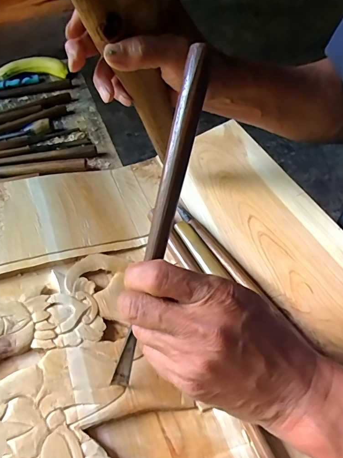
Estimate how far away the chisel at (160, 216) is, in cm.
25.1
